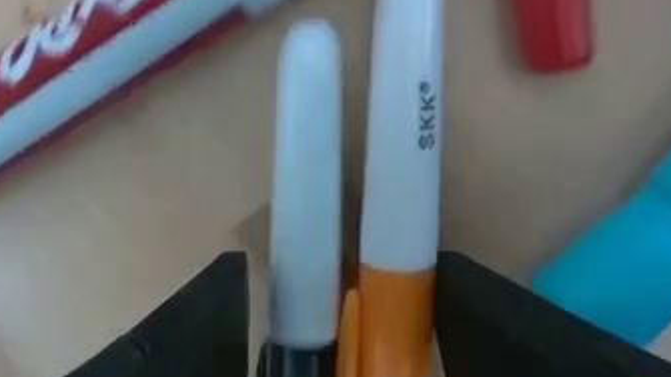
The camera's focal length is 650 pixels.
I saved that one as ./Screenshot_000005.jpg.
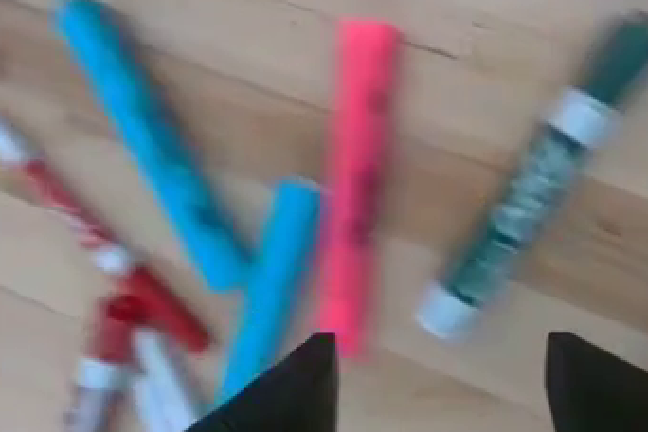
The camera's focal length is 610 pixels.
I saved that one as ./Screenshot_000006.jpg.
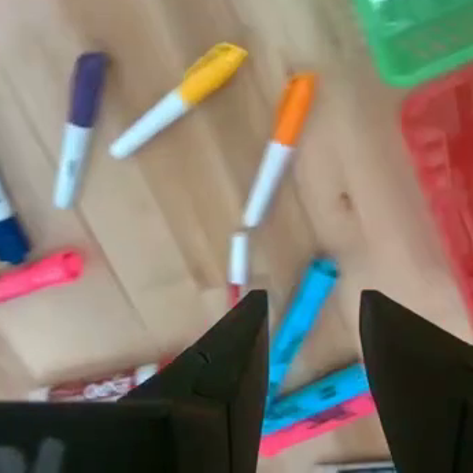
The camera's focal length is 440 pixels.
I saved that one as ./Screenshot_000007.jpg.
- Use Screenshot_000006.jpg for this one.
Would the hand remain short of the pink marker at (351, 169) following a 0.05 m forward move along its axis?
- Yes
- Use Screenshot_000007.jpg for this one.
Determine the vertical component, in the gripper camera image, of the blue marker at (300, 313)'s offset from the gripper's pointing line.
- 0.084 m down
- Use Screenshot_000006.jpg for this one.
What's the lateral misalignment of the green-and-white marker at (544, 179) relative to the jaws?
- 0.041 m right
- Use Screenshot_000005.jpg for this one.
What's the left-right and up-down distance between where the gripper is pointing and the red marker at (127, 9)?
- 0.032 m left and 0.044 m up
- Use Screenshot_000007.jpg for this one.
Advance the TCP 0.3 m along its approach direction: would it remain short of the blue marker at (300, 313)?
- No
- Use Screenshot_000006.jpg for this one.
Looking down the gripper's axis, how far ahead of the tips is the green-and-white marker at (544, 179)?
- About 0.095 m
